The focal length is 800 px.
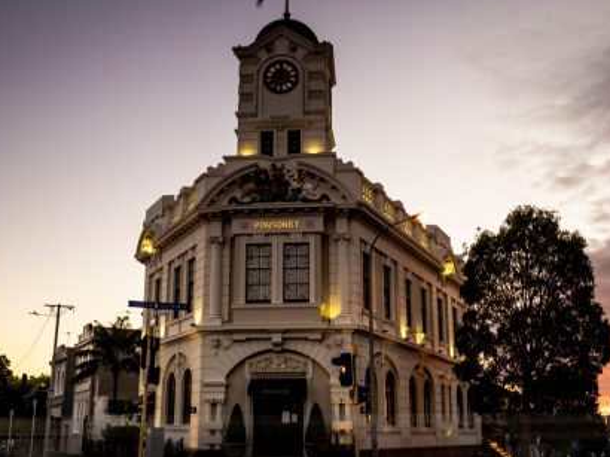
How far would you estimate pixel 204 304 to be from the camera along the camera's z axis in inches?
1397

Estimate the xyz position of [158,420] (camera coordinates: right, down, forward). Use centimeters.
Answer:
(-699, 914, 3821)

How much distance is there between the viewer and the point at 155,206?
4325 centimetres

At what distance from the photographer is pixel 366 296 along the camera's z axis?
3679cm

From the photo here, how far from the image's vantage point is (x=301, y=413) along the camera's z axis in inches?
1341

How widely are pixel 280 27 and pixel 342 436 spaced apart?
20198 millimetres

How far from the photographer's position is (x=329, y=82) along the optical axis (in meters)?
41.1

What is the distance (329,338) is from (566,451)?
16472mm

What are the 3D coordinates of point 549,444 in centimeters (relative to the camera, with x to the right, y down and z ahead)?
(1019, 898, 3375)

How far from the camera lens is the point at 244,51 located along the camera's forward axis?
40.1 m

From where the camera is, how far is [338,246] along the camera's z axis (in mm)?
35310

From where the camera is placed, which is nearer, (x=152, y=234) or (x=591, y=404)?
(x=591, y=404)

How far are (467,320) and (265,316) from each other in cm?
884

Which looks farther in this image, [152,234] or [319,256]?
[152,234]

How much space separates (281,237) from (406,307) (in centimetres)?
1027

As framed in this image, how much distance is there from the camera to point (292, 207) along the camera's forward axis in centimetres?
3502

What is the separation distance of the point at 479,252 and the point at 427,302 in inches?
441

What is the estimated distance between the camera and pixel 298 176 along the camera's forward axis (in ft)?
117

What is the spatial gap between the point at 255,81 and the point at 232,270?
1025 cm

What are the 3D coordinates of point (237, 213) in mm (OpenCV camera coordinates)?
(-3013, -662, 35506)
